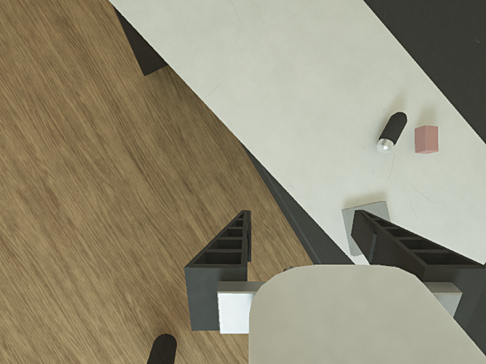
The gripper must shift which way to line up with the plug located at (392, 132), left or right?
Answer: Right.
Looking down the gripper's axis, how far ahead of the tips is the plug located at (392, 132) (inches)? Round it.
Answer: About 7 inches.
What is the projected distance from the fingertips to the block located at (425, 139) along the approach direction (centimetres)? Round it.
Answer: About 19 centimetres.
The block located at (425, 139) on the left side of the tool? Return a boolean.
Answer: False
